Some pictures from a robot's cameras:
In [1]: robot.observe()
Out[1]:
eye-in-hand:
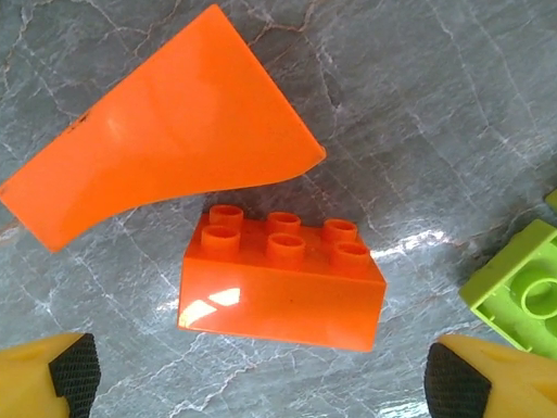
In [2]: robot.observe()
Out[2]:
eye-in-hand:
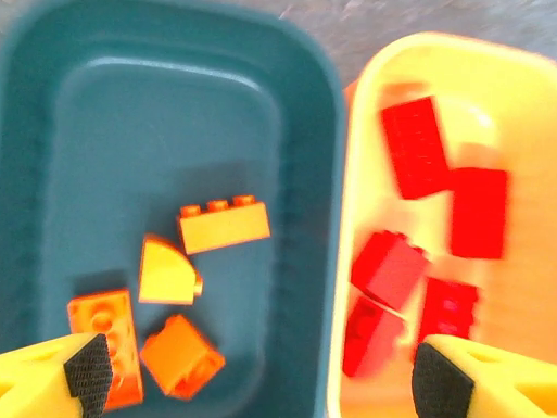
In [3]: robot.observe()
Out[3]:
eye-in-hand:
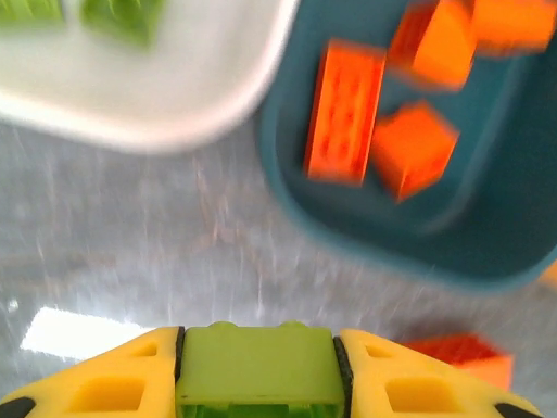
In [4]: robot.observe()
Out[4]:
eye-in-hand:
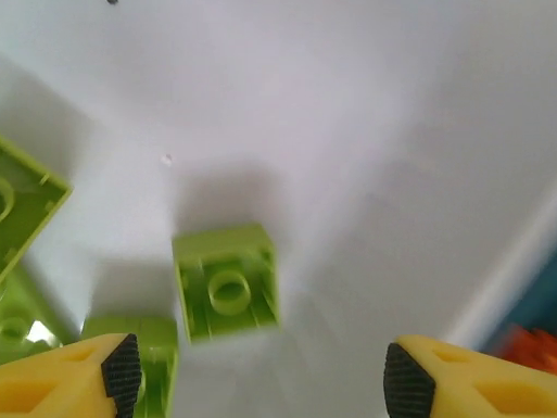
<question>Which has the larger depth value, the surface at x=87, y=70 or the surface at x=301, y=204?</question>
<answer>the surface at x=301, y=204</answer>
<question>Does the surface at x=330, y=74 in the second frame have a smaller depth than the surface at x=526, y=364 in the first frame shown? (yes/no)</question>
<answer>no</answer>
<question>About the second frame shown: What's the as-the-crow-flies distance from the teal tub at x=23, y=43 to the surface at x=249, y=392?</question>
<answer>about 23.1 centimeters</answer>
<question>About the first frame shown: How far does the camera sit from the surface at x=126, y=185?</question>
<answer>about 9.0 centimeters</answer>
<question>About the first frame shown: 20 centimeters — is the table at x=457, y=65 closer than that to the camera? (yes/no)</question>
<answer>yes</answer>
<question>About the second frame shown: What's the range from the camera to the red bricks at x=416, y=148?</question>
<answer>about 28.4 centimeters</answer>
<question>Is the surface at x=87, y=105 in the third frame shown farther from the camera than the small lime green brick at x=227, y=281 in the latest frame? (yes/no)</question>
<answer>yes</answer>
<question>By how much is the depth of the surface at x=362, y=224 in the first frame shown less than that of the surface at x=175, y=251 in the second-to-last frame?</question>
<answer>9.6 centimeters</answer>
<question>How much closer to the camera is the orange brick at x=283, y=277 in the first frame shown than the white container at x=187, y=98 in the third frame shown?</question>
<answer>10.5 centimeters</answer>
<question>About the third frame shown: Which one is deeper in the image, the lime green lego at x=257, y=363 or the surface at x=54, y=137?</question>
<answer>the surface at x=54, y=137</answer>
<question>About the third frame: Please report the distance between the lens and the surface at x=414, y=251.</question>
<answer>about 23.0 centimeters</answer>
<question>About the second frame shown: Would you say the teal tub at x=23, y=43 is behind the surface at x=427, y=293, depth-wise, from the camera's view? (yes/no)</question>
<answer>no</answer>
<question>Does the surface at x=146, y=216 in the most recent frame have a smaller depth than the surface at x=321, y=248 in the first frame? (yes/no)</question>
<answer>no</answer>
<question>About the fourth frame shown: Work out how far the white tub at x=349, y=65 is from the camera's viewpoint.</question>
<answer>about 14.2 centimeters</answer>
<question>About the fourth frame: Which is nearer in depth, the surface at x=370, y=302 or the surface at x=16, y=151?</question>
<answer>the surface at x=16, y=151</answer>
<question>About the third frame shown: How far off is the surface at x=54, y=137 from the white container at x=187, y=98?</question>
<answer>about 6.6 centimeters</answer>
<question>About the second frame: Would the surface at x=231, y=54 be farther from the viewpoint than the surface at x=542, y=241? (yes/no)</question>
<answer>no</answer>
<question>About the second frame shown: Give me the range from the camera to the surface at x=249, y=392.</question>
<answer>about 27.3 centimeters</answer>
